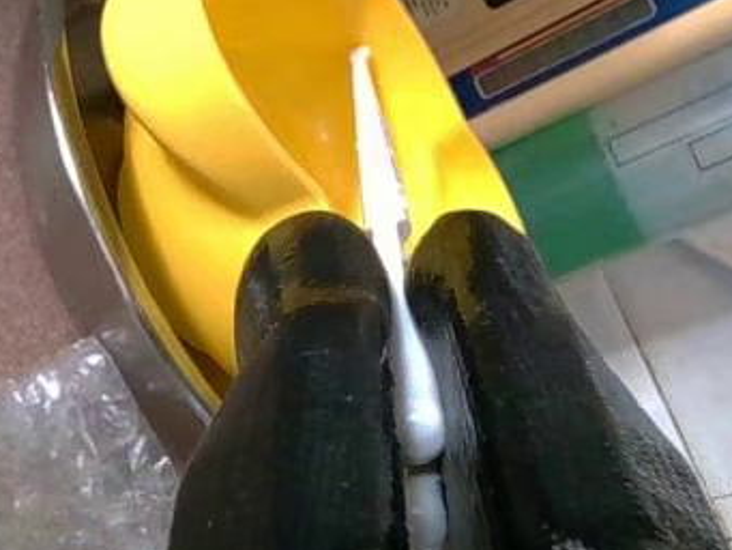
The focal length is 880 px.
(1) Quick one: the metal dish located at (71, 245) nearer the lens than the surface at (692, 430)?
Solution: Yes
